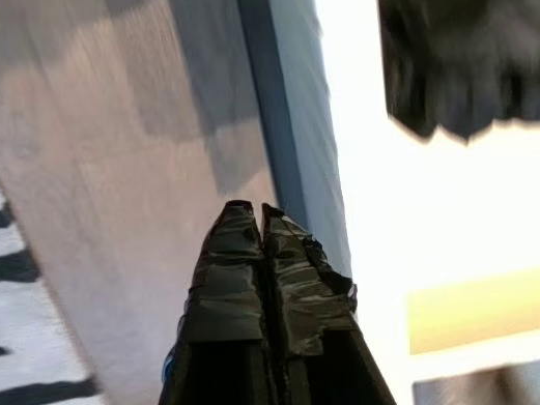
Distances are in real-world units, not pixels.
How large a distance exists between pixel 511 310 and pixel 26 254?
1.642 ft

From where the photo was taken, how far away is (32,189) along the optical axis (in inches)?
26.27

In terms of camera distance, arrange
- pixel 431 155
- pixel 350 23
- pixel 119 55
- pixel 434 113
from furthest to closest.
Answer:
pixel 119 55, pixel 431 155, pixel 434 113, pixel 350 23

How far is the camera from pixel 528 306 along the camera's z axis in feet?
1.312

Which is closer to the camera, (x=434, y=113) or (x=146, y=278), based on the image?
(x=434, y=113)

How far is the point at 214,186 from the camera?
699 mm

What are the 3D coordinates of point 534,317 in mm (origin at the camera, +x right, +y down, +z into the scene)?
(147, 66, 391)

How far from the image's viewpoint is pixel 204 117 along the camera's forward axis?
0.661m

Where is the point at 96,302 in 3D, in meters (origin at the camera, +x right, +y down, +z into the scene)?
(-0.198, 0.114, 0.742)

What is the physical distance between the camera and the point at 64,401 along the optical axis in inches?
31.39

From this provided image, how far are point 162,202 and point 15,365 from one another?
279 millimetres

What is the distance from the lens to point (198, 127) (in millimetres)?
666

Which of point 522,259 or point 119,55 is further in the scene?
point 119,55

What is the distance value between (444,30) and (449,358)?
0.659ft

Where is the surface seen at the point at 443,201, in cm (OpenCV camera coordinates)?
(9.6, 0.0, 39.5)

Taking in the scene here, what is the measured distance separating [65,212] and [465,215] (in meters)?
0.431

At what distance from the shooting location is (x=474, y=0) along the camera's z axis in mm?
248

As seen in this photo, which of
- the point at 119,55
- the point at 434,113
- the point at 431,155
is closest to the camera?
the point at 434,113

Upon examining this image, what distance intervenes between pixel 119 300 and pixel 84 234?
0.308 ft

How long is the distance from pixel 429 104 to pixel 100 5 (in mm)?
412

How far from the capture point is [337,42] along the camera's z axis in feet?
0.720

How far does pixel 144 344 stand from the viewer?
780 millimetres
